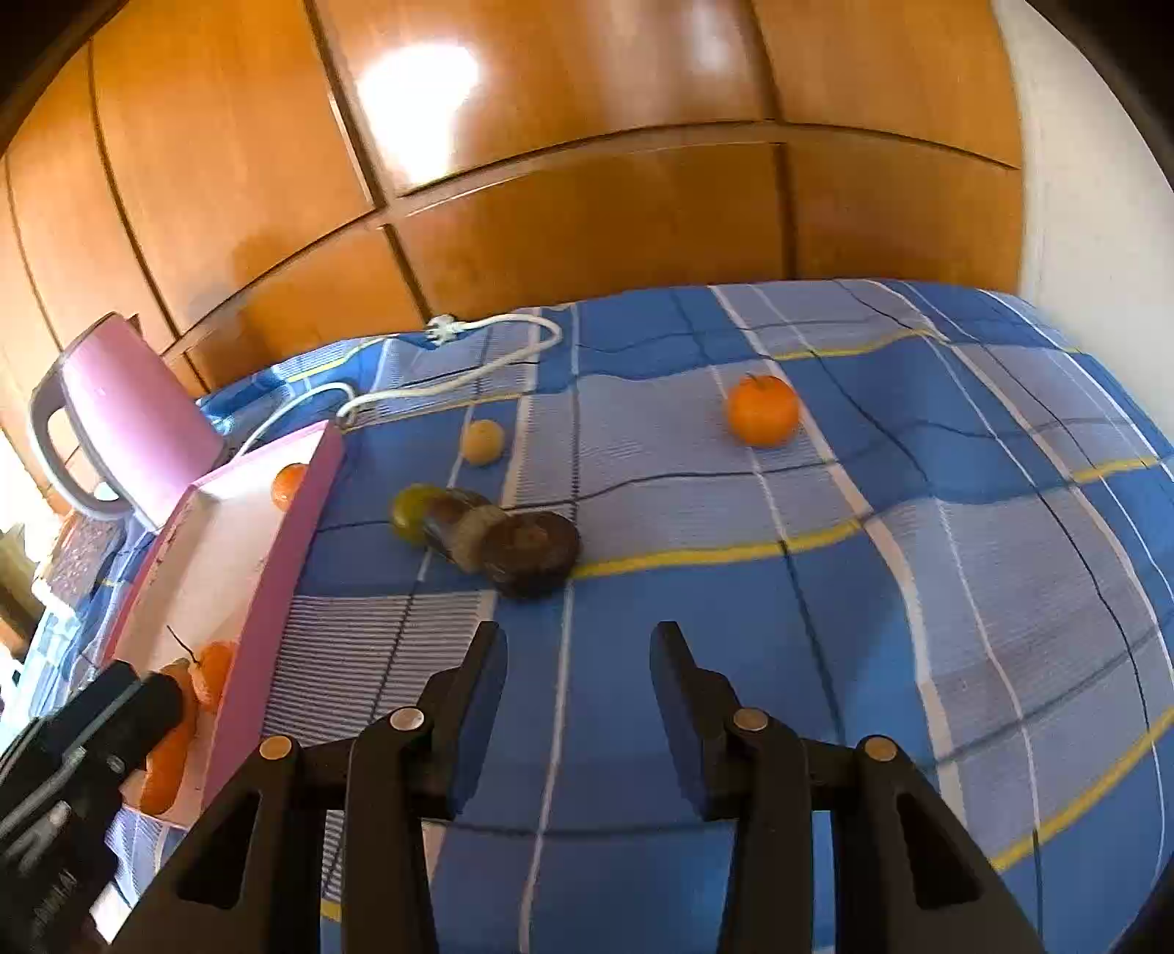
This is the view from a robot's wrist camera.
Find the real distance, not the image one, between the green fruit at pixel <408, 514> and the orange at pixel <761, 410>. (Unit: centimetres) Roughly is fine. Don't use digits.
eighteen centimetres
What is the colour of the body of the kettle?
The body of the kettle is pink.
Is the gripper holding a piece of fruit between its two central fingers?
No, it is not.
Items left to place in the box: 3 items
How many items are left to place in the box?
There are 3 items left to place in the box.
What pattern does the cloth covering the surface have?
A plaid pattern
